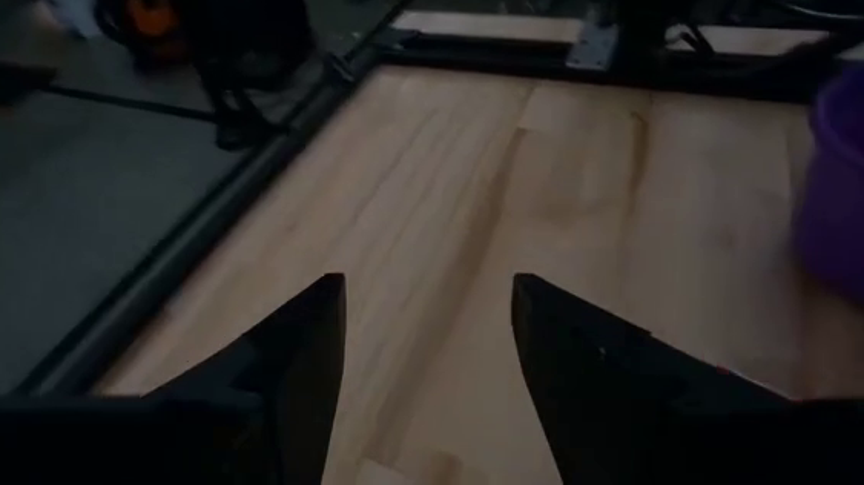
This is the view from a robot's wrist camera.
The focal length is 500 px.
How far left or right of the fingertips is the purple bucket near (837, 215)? Estimate: 308 mm to the right.
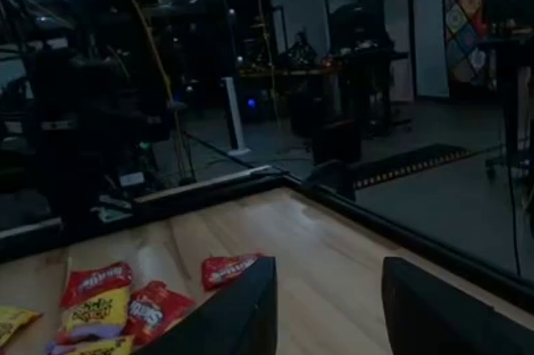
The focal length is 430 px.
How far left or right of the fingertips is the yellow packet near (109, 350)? Estimate: 178 mm to the left.
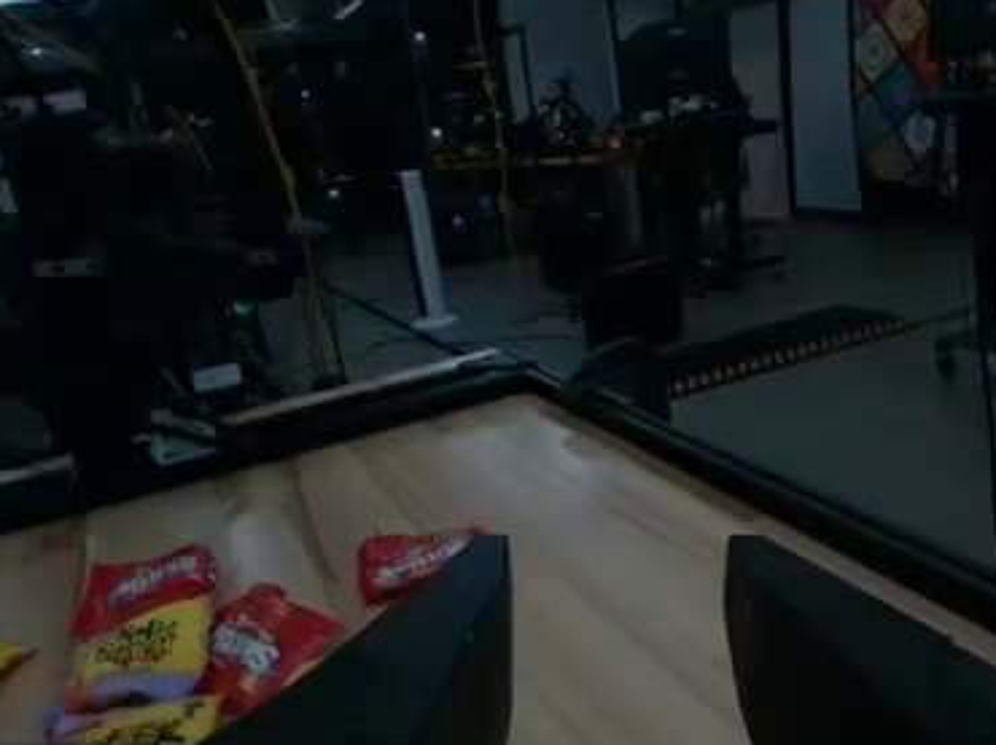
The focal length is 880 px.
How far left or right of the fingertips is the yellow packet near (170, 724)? Estimate: 178 mm to the left.
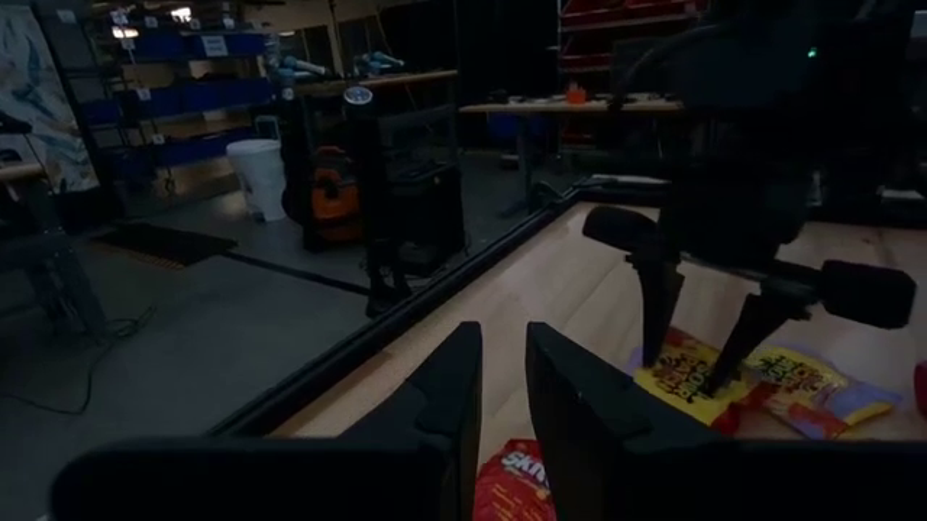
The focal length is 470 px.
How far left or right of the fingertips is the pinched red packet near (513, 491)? Estimate: 15 mm to the right.
